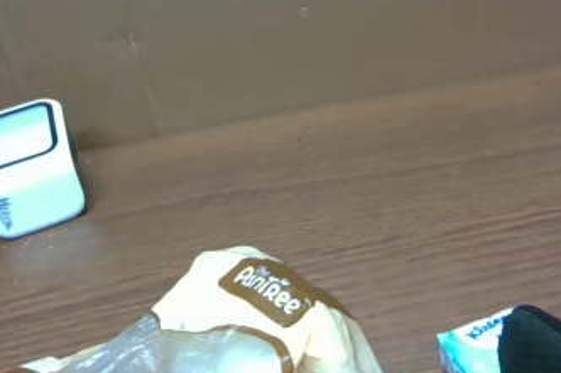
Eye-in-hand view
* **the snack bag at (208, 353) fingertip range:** 22 cm
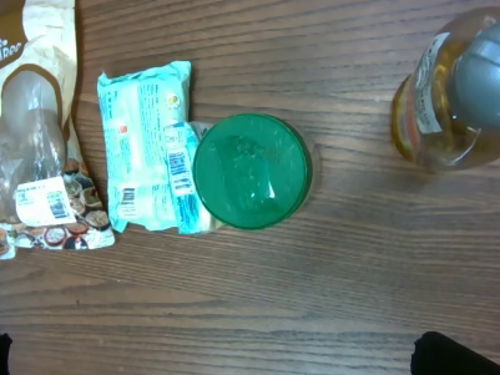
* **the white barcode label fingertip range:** 28 cm
